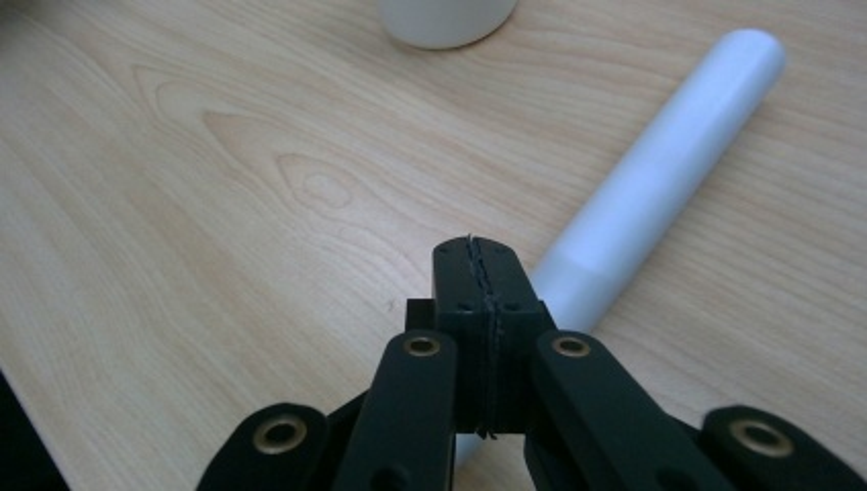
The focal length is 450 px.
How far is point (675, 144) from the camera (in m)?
0.14
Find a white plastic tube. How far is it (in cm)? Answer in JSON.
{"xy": [591, 260], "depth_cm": 13.1}
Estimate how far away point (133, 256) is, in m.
0.18
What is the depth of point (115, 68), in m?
0.25
